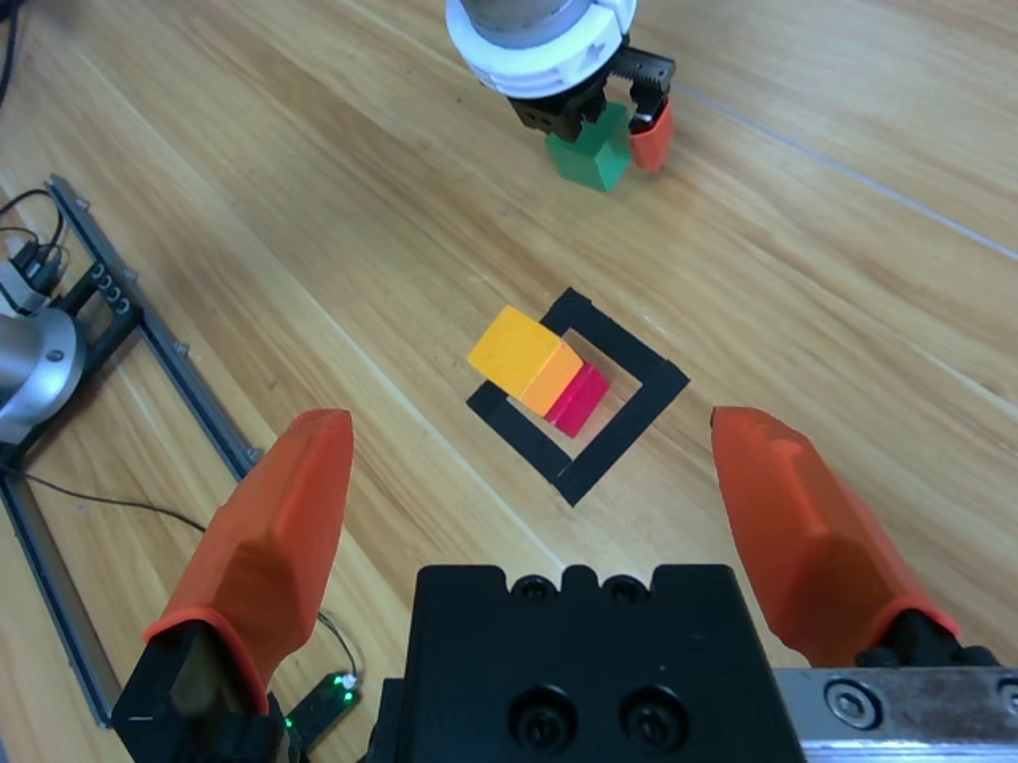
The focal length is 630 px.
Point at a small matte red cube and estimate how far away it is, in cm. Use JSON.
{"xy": [584, 393], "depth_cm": 35.8}
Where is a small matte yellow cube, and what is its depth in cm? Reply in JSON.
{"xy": [525, 358], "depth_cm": 31.8}
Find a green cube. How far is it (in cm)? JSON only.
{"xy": [595, 162], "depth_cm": 38.9}
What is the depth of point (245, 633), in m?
0.091
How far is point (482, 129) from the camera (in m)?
0.476
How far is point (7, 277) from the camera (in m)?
0.603
